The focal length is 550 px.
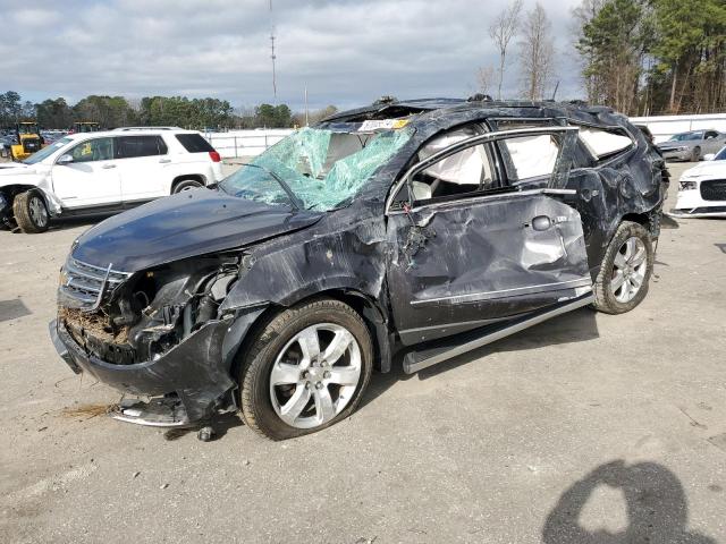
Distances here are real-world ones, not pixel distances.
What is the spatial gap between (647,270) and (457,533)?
3786 millimetres

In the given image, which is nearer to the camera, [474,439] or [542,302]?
[474,439]

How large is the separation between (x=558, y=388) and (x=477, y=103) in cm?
214

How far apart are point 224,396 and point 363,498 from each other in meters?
0.89

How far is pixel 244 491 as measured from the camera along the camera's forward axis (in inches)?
111

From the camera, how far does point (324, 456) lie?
3084 millimetres

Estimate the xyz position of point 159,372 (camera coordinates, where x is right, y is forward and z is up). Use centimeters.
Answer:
(-104, 283, -51)

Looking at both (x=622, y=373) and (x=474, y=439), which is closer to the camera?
(x=474, y=439)

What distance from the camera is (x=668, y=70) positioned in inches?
2069

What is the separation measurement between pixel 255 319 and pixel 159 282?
639 millimetres

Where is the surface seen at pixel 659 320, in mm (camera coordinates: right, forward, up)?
(2675, 4992, -435)

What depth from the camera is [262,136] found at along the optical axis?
3791cm

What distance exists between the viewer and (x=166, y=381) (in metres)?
2.86

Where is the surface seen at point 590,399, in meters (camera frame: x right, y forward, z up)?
(1.49, 3.62, -0.83)

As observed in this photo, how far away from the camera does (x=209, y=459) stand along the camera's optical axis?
3078 mm

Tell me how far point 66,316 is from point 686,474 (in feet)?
11.8

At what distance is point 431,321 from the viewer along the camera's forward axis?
3.50m

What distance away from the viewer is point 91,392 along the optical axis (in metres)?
3.86

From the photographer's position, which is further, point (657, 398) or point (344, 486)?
point (657, 398)

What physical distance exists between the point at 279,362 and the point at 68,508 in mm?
1237

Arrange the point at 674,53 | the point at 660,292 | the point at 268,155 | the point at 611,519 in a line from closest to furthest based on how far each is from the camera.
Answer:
1. the point at 611,519
2. the point at 268,155
3. the point at 660,292
4. the point at 674,53

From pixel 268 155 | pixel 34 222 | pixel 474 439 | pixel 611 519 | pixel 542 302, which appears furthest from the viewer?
pixel 34 222

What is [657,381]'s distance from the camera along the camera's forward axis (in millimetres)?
3844
